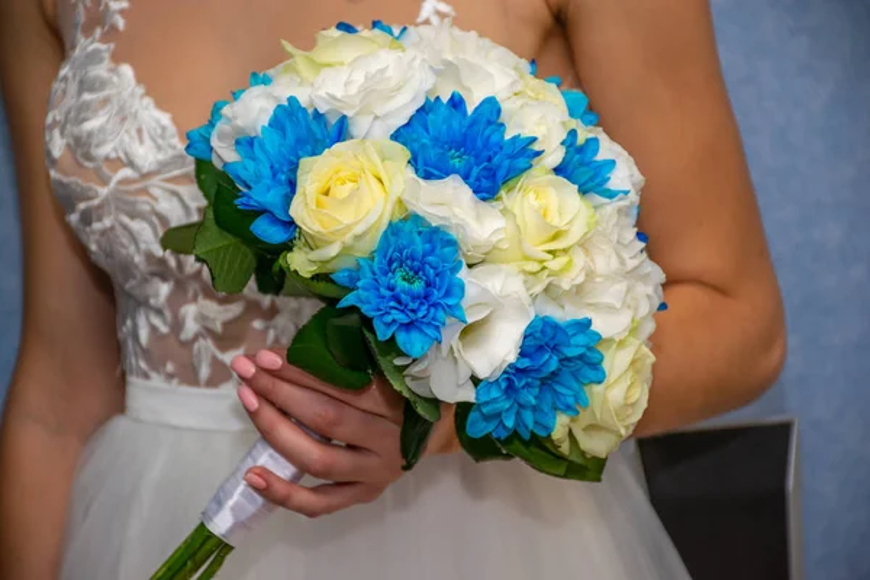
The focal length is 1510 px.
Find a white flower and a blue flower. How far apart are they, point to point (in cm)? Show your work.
White flower: pixel (476, 337), depth ≈ 73.2 cm
Blue flower: pixel (466, 144), depth ≈ 72.8 cm
Offset across the image ≈ 9.4 cm
Depth offset = 73.2 - 72.8 = 0.4 cm
Total distance = √(offset across the image² + depth offset²) = √(9.4² + 0.4²) = 9.4 cm
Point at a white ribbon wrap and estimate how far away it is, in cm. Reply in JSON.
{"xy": [242, 498], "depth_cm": 80.9}
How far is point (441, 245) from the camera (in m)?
0.71
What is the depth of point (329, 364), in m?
0.76
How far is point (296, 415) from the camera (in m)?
0.80
